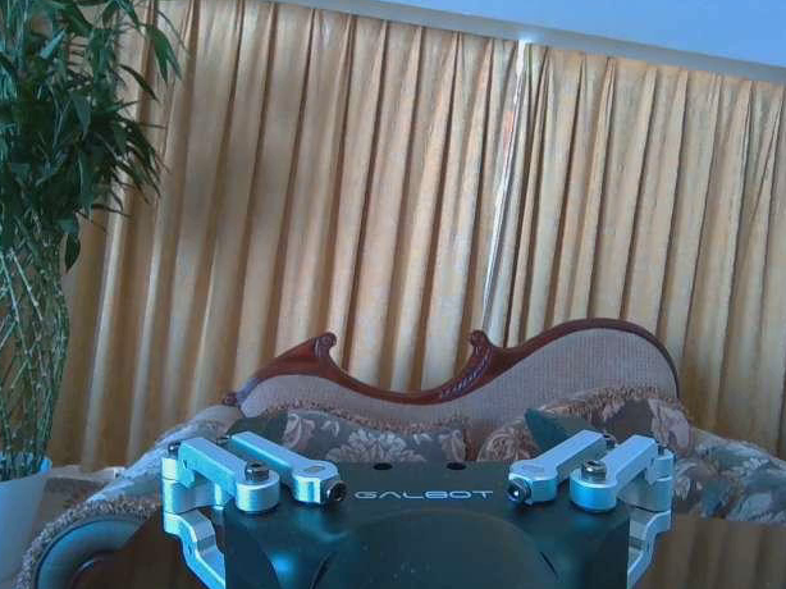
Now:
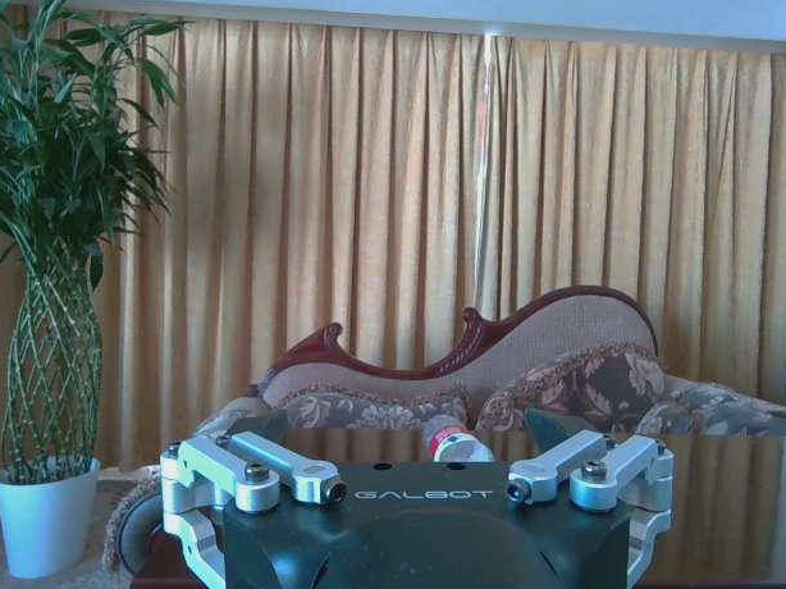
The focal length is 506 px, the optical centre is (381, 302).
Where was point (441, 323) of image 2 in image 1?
[444, 344]
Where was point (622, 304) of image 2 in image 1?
[645, 342]
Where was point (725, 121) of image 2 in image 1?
[765, 157]
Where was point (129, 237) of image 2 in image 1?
[117, 218]
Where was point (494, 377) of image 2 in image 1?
[499, 410]
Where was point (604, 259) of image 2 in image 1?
[624, 291]
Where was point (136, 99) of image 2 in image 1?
[139, 70]
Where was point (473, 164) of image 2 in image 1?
[493, 177]
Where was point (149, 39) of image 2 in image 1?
[161, 5]
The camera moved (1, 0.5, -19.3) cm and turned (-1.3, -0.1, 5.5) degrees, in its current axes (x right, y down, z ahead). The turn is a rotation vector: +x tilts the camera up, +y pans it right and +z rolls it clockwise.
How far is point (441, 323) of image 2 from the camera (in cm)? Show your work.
In image 1: (444, 344)
Lens distortion: small
With the camera's turn undone = (444, 344) rotated by (1.3, 0.1, -5.5) degrees = (448, 326)
Parallax in x = 448 - 441 = 7 px, too small to triangulate
Depth by eye ≈ 259.5 cm
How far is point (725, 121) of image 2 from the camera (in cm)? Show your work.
In image 1: (765, 157)
Lens distortion: small
With the camera's turn undone = (765, 157) rotated by (1.3, 0.1, -5.5) degrees = (753, 108)
Parallax in x = 753 - 725 = 28 px
Pixels from centre = 753 - 381 = 372 px
Depth = (focal length * move right - pixels from centre * move ahead) / parallax = (506 * 1 - 372 * (-19.3)) / 28 = (506 - (-7179.6)) / 28 = 7685.6 / 28 = 274.5 cm
